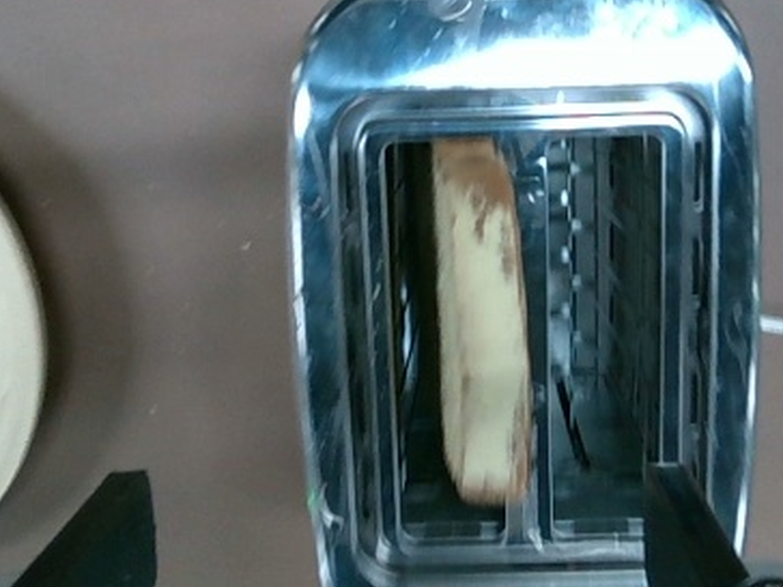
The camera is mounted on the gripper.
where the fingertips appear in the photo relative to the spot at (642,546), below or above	above
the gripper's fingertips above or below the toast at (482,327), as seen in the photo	below
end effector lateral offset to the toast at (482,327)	right: 1.9 cm
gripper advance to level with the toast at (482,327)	7.2 cm
